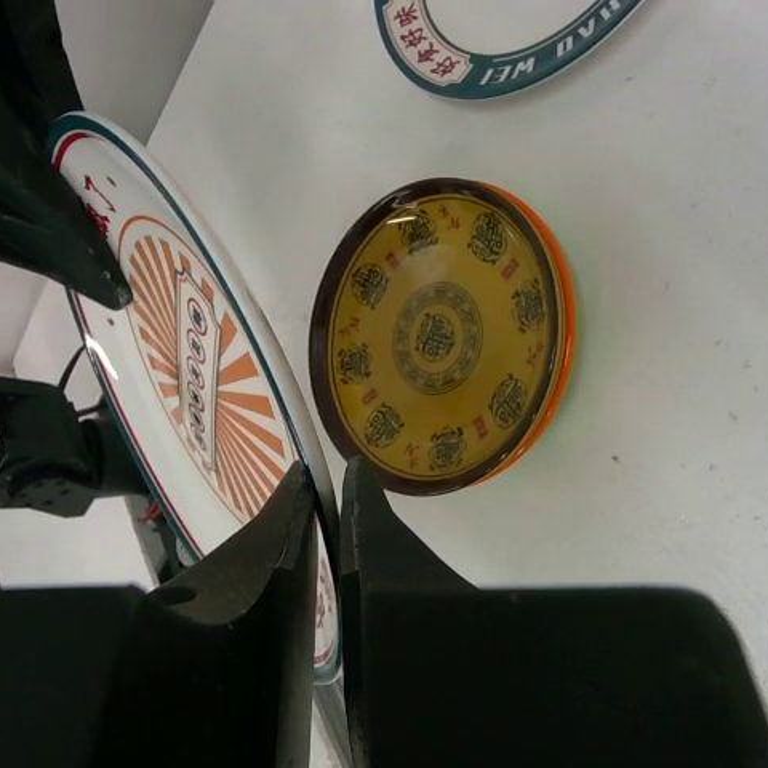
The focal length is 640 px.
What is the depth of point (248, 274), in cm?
45.1
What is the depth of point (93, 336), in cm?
24.7
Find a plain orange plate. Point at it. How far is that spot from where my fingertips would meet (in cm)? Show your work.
Where the fingertips would meet: at (336, 470), depth: about 14.9 cm
Plain orange plate: at (560, 328), depth: about 25.0 cm
Ahead = object depth - fingertip depth = 25.0 - 14.9 = 10.1 cm
Right of the fingertips: about 8.5 cm
Down from the fingertips: about -4.3 cm
Total distance = sqrt(ahead^2 + right^2 + down^2) = sqrt(10.1^2 + 8.5^2 + (-4.3)^2) = 13.9 cm
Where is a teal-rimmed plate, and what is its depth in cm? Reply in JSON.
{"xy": [516, 56], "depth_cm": 29.6}
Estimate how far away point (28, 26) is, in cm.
17.5
